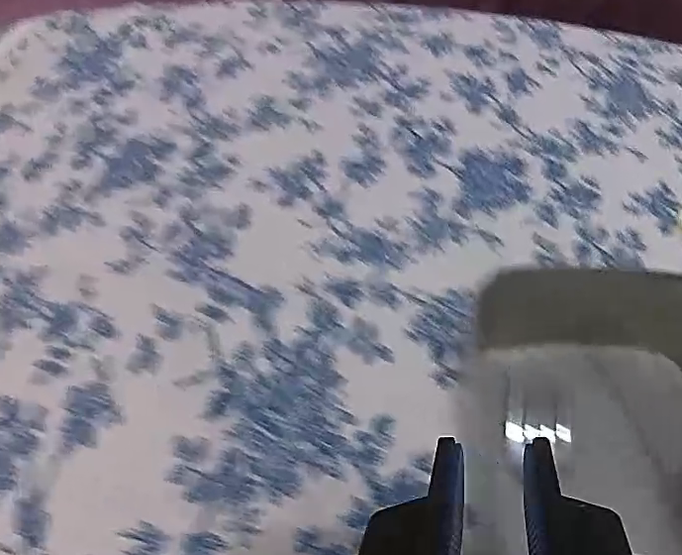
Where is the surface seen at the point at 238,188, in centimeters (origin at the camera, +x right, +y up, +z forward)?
(-6.3, 5.2, 35.9)

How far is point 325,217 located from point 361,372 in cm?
10.5

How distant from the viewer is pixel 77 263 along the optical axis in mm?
320

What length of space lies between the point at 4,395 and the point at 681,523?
31.6cm

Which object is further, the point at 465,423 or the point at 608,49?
the point at 608,49

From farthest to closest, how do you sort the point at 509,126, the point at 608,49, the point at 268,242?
the point at 608,49 > the point at 509,126 > the point at 268,242

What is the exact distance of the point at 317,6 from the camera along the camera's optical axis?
548 millimetres

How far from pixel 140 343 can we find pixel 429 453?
14.6cm

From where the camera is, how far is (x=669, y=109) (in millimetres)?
440

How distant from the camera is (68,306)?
0.982ft

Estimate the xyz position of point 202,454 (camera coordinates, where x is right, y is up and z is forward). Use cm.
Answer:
(-6.1, -7.2, 24.5)

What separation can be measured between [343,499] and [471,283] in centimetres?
13.2

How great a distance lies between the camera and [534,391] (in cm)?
25.7

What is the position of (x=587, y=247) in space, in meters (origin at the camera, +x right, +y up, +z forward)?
(0.139, 0.018, 0.325)

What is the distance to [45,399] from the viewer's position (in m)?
0.263

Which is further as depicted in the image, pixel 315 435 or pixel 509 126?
pixel 509 126

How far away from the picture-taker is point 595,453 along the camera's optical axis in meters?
0.235

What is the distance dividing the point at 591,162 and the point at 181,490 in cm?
32.2

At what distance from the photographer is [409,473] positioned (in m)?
0.237

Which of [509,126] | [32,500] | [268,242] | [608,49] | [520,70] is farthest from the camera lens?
[608,49]

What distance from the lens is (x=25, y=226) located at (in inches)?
13.52

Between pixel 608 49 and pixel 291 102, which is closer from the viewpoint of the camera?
pixel 291 102

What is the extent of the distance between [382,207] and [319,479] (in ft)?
0.545
